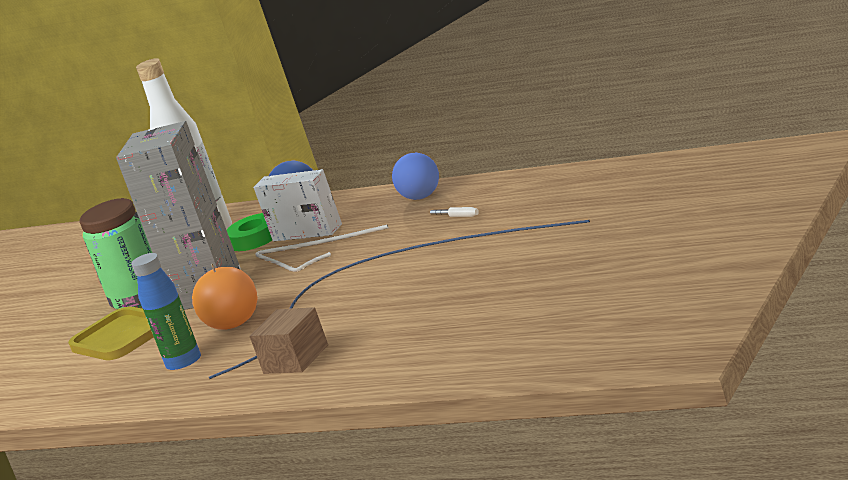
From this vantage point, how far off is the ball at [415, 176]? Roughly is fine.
2.9 metres
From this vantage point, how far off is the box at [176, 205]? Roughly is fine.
2.8 metres
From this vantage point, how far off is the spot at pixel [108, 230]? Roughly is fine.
2.9 metres
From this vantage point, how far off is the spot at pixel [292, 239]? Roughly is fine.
3.0 metres
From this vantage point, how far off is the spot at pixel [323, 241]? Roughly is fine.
2.9 metres
